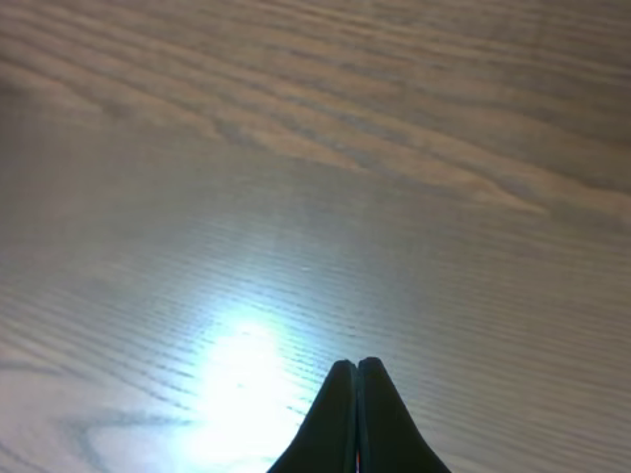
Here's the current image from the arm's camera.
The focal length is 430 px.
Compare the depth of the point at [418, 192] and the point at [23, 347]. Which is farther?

point at [23, 347]

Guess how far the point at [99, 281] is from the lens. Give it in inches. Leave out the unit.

11.8

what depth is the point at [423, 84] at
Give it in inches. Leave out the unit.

9.6

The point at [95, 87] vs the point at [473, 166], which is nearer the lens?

point at [473, 166]

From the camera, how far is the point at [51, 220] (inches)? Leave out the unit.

12.1

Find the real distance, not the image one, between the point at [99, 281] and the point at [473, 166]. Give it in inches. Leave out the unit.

10.0

